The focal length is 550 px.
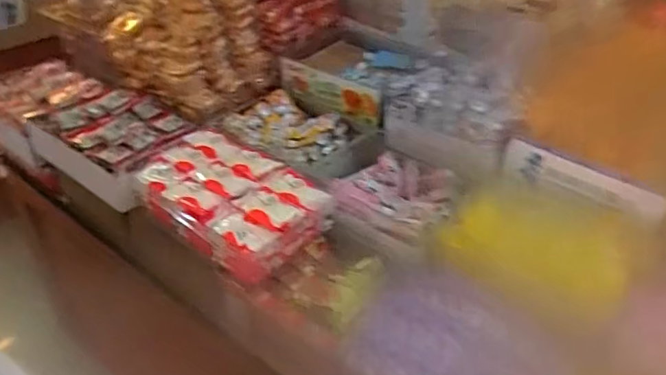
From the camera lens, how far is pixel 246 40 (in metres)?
1.260

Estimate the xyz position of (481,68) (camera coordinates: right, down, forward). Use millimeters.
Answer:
(295, -237, 1092)

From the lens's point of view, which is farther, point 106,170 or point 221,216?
point 106,170

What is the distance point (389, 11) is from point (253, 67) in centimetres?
36.0

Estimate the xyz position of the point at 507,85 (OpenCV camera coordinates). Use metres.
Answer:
(0.343, -0.200, 1.077)

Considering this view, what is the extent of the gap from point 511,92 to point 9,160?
1233mm

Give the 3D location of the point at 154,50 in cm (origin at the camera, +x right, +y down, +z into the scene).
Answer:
(-38.3, -29.3, 117.6)

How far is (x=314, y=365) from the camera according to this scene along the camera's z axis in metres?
0.921

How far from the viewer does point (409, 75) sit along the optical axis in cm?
123.9

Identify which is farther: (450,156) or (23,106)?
(23,106)

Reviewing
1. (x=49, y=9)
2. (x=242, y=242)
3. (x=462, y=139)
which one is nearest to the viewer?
(x=242, y=242)

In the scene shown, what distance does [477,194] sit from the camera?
1.028 m

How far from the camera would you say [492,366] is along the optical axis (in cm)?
82.4

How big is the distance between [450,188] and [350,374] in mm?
408

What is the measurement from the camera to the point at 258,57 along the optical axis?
1.252 meters

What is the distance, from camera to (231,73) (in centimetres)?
127.3

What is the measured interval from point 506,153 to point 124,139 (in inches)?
30.18

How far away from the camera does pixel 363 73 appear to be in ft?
4.201

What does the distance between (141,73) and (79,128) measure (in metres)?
0.180

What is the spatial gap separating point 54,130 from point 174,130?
0.821ft

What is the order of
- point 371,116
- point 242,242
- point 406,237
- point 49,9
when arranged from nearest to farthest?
point 242,242
point 406,237
point 371,116
point 49,9

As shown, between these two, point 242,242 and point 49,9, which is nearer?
point 242,242

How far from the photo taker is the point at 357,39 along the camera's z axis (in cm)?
141.5
